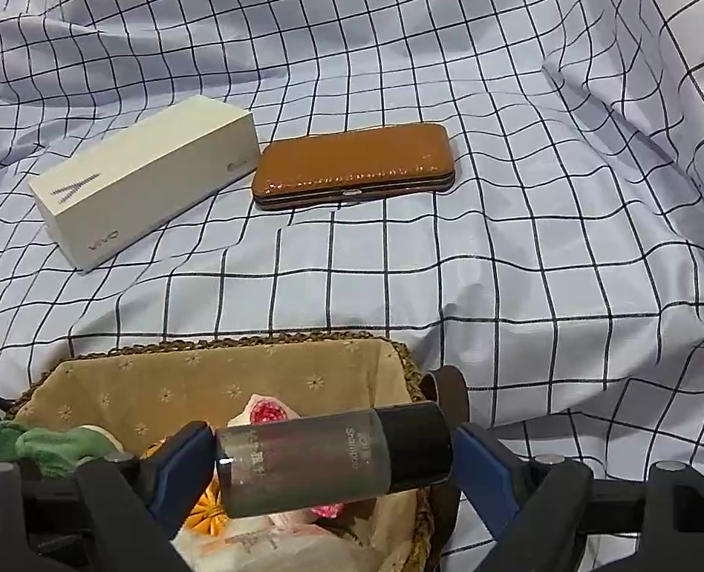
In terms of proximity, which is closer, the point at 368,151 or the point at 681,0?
the point at 681,0

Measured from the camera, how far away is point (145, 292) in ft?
1.096

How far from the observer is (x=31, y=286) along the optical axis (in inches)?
14.77

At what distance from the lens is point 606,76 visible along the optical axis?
386mm

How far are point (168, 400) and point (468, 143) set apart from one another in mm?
285

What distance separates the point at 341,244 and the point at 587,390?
0.570 feet

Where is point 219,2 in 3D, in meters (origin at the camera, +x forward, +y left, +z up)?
(0.541, 0.143, 0.312)

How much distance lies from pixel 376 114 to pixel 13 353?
36.7 centimetres

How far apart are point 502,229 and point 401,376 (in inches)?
5.03

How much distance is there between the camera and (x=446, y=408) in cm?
20.6

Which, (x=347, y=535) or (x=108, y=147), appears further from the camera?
(x=108, y=147)

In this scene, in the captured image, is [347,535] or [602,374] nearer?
[347,535]

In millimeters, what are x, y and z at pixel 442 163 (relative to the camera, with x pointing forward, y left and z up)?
(381, -63, 86)

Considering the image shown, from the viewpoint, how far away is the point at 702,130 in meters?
0.259

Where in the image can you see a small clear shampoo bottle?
(322, 462)

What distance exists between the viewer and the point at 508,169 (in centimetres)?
39.1

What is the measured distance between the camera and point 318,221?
1.173ft

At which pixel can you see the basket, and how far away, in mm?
[212,371], 313 mm

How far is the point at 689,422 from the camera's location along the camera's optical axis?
31.5cm
